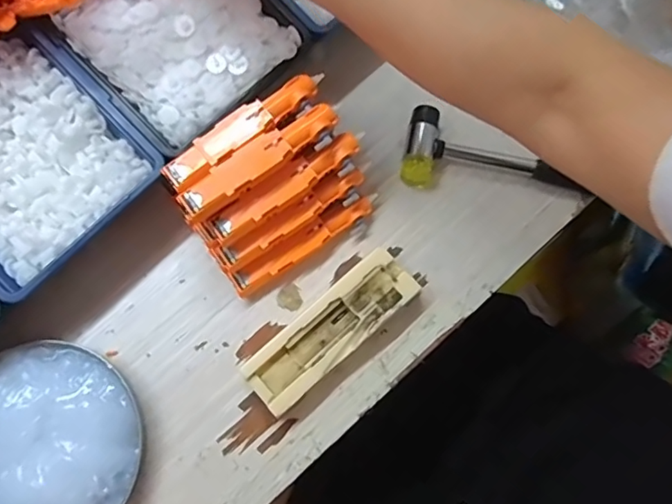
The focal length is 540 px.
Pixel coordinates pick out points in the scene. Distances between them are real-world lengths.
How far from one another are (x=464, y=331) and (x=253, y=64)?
0.297 meters

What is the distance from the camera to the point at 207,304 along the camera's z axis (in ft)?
1.339

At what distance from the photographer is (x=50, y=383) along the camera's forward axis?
36.7 centimetres

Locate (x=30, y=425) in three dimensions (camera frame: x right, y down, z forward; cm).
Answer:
(-20.9, 11.8, 35.6)

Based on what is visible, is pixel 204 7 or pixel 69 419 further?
pixel 204 7

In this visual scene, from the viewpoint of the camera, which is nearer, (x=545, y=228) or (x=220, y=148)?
(x=220, y=148)

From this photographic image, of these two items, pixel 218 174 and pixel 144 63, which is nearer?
pixel 218 174

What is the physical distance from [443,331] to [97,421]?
0.840ft

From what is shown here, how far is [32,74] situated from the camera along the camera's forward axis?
378 millimetres

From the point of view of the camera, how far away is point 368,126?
44.9 cm

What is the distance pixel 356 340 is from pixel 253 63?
8.64 inches

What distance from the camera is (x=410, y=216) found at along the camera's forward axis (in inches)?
17.15

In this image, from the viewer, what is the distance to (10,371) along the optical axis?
369 mm

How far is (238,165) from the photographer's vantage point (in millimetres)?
355

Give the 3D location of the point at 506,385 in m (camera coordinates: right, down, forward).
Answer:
(0.147, 0.115, 0.470)

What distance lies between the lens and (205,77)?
397 mm

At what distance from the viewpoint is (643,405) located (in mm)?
359

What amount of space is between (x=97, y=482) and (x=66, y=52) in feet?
0.995

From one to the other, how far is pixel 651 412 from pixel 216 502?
296 millimetres

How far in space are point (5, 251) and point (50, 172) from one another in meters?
0.064

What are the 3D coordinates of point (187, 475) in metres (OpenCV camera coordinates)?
(-0.106, 0.159, 0.377)
